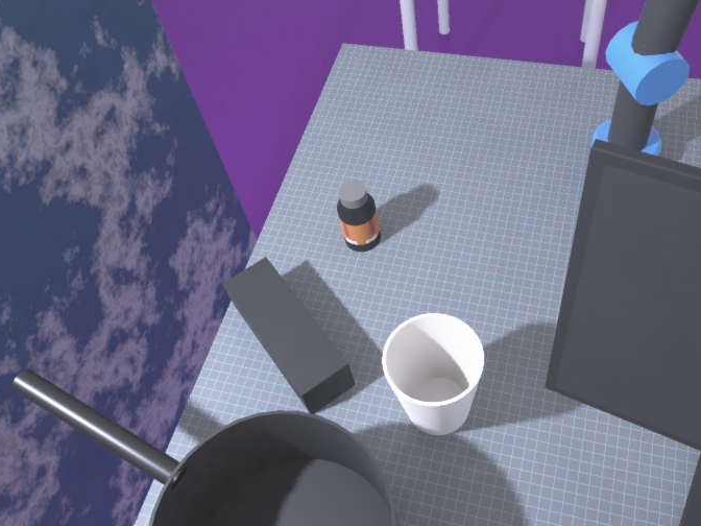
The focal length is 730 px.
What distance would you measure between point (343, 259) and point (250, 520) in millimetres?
304

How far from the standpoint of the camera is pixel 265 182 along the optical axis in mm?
1787

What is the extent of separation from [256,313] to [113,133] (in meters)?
0.470

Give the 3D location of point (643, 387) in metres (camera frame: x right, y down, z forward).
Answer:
(0.228, 0.097, 0.557)

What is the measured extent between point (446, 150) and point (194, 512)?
51.7cm

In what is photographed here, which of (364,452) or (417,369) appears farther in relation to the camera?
(417,369)

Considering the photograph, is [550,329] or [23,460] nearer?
[550,329]

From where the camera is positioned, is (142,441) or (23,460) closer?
(142,441)

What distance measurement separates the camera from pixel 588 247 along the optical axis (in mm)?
451

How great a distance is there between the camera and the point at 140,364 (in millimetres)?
1258

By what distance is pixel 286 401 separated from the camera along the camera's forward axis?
2.491ft

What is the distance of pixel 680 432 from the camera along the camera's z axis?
23.02 inches

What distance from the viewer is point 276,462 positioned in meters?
0.718

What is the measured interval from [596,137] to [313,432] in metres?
0.483

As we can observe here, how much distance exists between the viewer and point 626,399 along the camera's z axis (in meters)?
0.585

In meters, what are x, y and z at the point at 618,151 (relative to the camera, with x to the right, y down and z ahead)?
(0.142, -0.059, 0.378)

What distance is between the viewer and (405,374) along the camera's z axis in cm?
70.9
